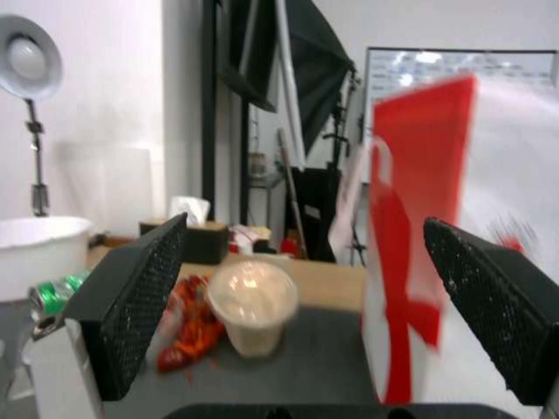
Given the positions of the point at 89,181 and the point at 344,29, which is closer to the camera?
the point at 89,181

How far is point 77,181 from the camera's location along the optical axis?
912 mm

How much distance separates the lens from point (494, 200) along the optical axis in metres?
0.200

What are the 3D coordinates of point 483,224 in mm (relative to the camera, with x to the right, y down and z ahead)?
(148, 8, 203)

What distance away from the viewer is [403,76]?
235.4 cm

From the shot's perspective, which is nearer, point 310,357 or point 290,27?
point 310,357

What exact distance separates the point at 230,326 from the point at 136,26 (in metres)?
0.752

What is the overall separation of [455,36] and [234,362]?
110.73 inches

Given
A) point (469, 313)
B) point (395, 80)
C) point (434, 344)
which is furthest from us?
point (395, 80)

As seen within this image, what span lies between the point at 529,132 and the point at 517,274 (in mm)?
159

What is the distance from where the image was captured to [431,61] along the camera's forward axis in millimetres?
2314

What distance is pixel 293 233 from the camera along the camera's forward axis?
2.990 m

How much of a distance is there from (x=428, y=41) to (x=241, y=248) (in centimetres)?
221.5

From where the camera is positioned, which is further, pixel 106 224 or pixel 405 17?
pixel 405 17

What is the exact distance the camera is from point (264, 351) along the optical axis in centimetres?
45.3

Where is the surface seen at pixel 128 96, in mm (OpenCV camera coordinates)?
(-466, -258, 852)

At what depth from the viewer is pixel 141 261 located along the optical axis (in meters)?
0.087

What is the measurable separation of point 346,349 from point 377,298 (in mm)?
178

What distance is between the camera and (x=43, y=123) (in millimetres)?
900

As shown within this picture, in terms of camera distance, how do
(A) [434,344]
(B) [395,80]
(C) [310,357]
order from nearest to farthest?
(A) [434,344] → (C) [310,357] → (B) [395,80]

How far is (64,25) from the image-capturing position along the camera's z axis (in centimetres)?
84.6

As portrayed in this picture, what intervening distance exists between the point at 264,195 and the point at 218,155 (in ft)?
2.754

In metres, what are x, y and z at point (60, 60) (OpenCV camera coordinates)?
(-0.494, -0.250, 0.622)
